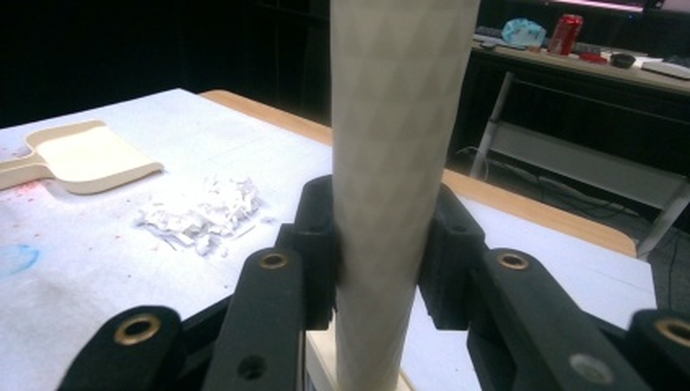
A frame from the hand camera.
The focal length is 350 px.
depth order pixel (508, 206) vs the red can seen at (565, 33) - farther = the red can seen at (565, 33)
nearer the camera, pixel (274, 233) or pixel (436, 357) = pixel (436, 357)
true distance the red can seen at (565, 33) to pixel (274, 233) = 1.128 m
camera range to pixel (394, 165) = 0.070 m
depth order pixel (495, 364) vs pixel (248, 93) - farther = pixel (248, 93)
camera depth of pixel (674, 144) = 1.292 m
